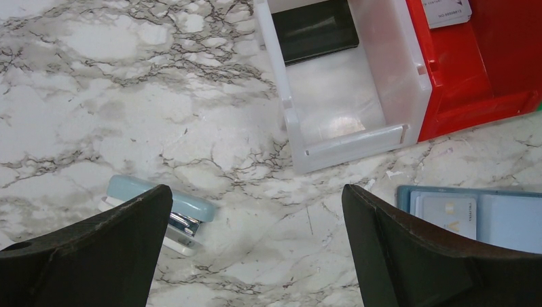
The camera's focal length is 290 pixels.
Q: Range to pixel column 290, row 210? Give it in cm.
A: 30.2 cm
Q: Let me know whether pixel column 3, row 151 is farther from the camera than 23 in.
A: no
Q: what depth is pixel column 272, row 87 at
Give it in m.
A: 0.311 m
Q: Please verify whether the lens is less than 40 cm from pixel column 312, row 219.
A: yes
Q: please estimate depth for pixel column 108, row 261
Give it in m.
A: 0.090 m
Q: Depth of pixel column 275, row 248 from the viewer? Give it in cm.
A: 29.9 cm
